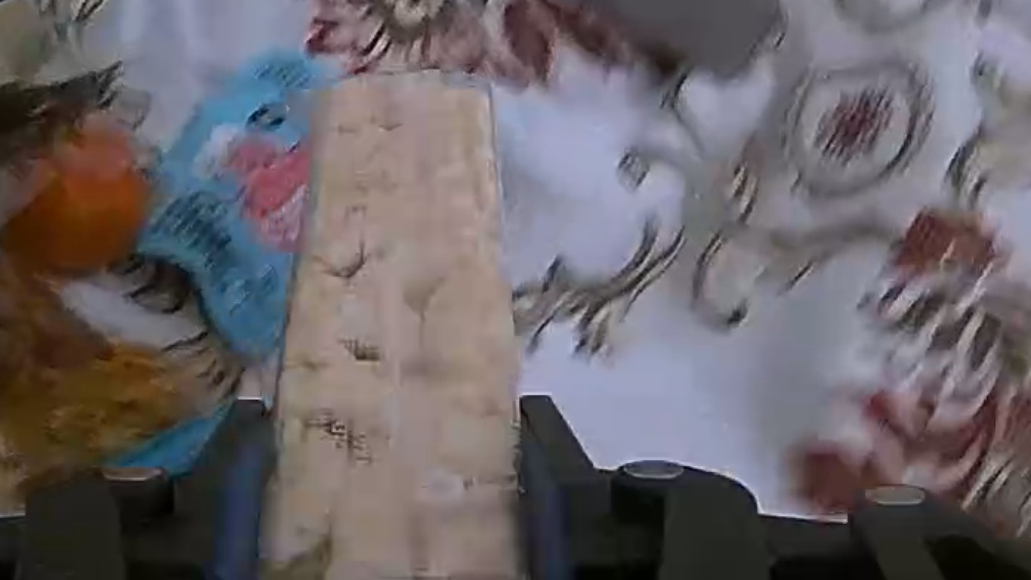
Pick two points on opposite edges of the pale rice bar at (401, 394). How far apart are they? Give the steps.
Real size ≈ 3.2 cm
Edge pixels: (279, 374), (518, 414)
Size in pixels = √((518 - 279)² + (414 - 374)²) = 242 px
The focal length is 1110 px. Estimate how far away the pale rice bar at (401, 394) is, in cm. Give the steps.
Depth = focal length · real size / size in pixels = 1110 · 3.2 / 242 = 14.7 cm
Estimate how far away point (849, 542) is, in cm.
8.5
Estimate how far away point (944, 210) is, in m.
0.314
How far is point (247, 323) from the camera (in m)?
0.250
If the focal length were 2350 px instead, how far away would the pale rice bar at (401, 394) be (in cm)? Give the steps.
Depth = focal length · real size / size in pixels = 2350 · 3.2 / 242 = 31.1 cm
